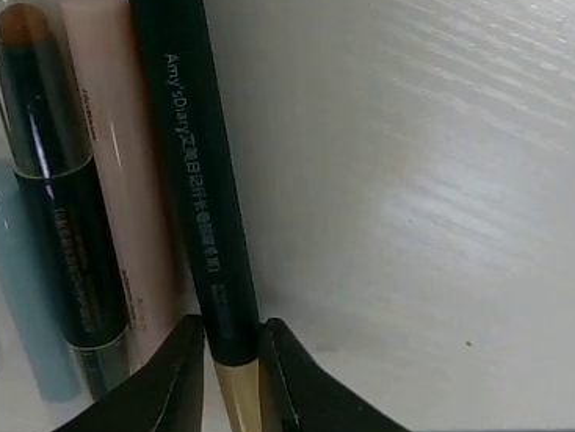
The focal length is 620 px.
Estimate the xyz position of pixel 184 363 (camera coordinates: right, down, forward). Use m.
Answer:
(-0.018, 0.026, 0.106)

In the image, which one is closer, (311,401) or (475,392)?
(311,401)

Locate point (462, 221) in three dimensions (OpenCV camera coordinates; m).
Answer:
(0.038, 0.001, 0.136)

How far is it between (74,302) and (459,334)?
9.4cm

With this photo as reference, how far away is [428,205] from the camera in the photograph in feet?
0.441

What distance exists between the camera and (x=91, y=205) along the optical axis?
0.127m

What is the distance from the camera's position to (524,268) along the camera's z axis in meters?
0.142

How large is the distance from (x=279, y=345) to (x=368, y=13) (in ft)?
0.208

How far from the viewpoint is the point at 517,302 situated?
148 millimetres

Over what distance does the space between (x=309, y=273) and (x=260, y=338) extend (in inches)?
0.86

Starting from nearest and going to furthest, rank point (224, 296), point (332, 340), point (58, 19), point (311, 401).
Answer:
point (311, 401) < point (58, 19) < point (224, 296) < point (332, 340)

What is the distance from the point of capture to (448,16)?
0.112 meters

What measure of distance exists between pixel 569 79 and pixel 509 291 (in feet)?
0.170

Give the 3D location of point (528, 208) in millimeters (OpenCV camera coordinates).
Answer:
(50, -1, 133)

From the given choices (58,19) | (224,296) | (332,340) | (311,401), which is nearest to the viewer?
(311,401)

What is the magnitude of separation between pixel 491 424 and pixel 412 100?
0.101 meters

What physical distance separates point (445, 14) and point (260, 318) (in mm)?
84

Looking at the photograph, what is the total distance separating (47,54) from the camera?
11.1 centimetres

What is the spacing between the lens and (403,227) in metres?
0.138

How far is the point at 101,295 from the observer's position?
0.140 m

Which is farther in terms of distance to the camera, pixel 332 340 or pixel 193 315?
pixel 332 340

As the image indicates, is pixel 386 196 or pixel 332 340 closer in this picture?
pixel 386 196

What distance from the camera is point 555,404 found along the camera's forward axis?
16.7cm
